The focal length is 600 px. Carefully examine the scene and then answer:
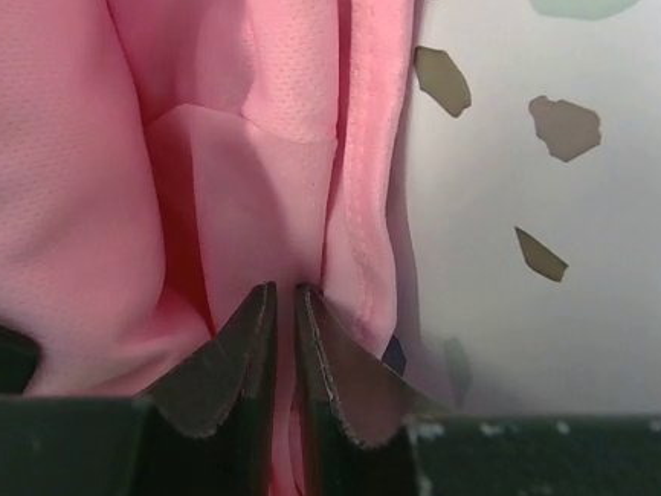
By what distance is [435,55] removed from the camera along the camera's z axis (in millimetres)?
99

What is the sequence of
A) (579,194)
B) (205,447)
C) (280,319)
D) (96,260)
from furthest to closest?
(280,319), (96,260), (579,194), (205,447)

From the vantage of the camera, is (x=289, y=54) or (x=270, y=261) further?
(x=270, y=261)

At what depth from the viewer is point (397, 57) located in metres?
0.099

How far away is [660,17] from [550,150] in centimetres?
2.2

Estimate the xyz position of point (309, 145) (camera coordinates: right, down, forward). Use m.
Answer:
(-0.004, -0.019, 0.110)

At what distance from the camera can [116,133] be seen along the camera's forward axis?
11.3 centimetres

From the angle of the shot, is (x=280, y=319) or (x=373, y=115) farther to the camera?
(x=280, y=319)

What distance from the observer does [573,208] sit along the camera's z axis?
0.288 ft

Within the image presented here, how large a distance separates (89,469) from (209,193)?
0.323ft

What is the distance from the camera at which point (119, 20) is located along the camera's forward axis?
134 millimetres

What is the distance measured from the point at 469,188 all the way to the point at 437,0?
1.21 inches

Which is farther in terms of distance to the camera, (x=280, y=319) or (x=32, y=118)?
(x=280, y=319)

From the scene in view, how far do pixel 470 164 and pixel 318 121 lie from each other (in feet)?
0.092

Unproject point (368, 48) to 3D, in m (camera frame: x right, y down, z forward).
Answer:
(0.006, -0.034, 0.101)

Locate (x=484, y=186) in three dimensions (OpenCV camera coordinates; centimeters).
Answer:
(2.5, -1.0, 9.9)

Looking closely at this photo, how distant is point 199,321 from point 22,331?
48mm

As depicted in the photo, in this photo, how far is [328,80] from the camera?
0.346ft

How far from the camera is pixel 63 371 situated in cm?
10.4

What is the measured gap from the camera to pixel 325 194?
0.117 metres

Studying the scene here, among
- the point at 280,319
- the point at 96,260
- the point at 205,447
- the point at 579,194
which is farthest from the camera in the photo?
the point at 280,319

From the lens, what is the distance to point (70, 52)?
10.2cm

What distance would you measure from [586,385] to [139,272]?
3.23 inches
